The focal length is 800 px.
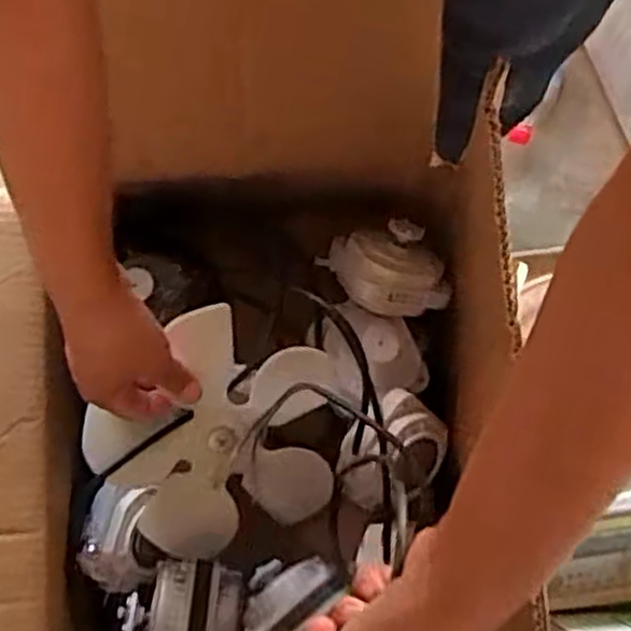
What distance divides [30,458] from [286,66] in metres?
0.327

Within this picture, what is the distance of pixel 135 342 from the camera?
0.493 metres

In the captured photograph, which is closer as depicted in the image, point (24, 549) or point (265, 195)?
point (24, 549)

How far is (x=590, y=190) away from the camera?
132.0cm

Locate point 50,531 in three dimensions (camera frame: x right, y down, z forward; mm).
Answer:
(-187, 152, 553)

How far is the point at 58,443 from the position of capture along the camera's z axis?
0.578 metres

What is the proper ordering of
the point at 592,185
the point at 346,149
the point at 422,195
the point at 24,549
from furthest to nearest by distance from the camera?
the point at 592,185, the point at 422,195, the point at 346,149, the point at 24,549

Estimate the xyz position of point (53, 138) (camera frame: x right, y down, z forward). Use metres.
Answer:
(-0.138, -0.093, 0.414)

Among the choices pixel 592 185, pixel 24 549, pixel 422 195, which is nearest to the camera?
pixel 24 549

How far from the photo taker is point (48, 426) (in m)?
0.563

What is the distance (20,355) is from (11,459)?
7.3cm

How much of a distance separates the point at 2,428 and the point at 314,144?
300 mm

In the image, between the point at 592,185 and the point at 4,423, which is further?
the point at 592,185

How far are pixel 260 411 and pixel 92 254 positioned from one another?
19.1 centimetres

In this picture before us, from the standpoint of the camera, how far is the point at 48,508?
1.815 ft

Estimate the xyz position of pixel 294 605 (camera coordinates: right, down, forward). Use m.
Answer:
(-0.015, 0.197, 0.546)

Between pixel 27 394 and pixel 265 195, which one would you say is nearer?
pixel 27 394

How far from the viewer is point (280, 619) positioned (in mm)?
542

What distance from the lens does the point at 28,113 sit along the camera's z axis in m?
0.404

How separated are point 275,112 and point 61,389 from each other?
25.6cm

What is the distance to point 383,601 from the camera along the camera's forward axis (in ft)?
1.243

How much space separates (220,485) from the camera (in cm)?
58.7

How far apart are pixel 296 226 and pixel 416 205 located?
0.332ft
